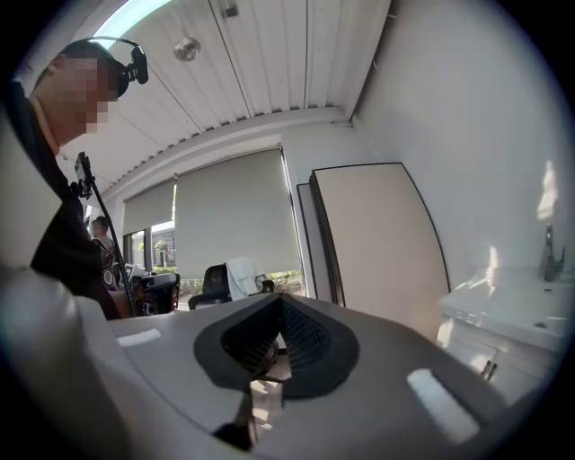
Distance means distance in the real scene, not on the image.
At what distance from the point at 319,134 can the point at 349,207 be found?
1.242 m

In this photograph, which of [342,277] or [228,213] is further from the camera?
[228,213]

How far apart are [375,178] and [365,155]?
710mm

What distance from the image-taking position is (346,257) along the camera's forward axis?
2.710 ft

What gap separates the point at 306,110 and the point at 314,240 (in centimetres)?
174.2

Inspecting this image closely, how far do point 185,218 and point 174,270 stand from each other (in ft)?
2.680

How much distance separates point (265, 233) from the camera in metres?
1.616

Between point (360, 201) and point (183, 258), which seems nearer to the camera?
point (360, 201)

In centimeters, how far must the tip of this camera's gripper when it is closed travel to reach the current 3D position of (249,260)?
70.4

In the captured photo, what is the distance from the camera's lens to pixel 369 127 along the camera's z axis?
4.123ft

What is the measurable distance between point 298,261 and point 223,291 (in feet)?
3.394

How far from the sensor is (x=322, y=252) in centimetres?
118.4

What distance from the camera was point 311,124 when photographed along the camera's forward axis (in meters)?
1.574

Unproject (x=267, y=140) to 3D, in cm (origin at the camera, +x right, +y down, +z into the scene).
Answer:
(-21.5, -119.1, 166.9)

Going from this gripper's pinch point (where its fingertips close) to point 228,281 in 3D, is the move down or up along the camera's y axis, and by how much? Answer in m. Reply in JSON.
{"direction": "down", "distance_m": 0.228}

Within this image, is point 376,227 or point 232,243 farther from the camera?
point 232,243

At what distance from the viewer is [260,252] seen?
1592mm

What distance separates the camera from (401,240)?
80.2 centimetres

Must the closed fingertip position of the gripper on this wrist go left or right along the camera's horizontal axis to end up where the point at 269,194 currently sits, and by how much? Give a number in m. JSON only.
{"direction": "left", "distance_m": 0.158}

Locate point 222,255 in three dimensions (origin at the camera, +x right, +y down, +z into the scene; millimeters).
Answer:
(-766, 353, 1618)

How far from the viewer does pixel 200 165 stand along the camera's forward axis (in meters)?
1.826

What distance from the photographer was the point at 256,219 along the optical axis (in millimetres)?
1646

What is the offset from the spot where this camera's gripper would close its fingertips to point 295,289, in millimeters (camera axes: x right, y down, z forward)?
(154, 704, 1463)

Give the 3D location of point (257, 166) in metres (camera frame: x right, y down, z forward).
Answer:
(-0.350, -0.834, 1.749)

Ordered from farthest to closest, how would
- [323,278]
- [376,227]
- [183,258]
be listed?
1. [183,258]
2. [323,278]
3. [376,227]

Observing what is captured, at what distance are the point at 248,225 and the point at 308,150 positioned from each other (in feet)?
3.887

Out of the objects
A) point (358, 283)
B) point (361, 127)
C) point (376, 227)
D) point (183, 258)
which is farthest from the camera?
point (183, 258)
